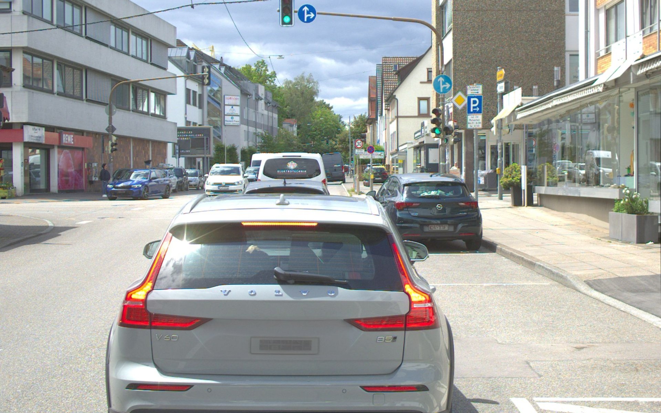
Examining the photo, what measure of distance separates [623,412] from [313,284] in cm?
244

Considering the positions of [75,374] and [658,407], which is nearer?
[658,407]

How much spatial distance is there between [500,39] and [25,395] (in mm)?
46450

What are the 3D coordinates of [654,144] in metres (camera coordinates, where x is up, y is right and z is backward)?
(1.11, 6.33, -22.93)

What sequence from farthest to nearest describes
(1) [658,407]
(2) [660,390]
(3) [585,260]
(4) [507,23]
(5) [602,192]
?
(4) [507,23] → (5) [602,192] → (3) [585,260] → (2) [660,390] → (1) [658,407]

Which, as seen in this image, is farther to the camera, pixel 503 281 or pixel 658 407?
pixel 503 281

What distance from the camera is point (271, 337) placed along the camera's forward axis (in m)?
5.67

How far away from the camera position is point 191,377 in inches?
224

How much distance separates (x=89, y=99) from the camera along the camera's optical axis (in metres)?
67.1

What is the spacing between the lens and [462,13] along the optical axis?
5861 centimetres

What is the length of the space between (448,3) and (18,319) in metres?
51.7

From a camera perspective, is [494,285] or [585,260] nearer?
[494,285]

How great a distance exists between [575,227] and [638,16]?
8.30m

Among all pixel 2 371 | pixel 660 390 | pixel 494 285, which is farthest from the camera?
pixel 494 285

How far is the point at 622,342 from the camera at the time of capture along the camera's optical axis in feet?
37.4

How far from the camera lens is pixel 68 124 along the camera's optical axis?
202ft

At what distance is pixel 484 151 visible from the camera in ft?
192

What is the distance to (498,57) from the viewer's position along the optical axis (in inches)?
2086

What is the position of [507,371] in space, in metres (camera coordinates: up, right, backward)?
(-1.38, 1.48, -9.70)

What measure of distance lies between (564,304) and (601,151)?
55.1ft

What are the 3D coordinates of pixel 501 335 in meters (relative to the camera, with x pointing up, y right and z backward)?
(-1.33, 1.74, -11.90)

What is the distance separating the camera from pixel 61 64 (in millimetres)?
62746

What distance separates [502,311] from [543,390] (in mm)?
4798
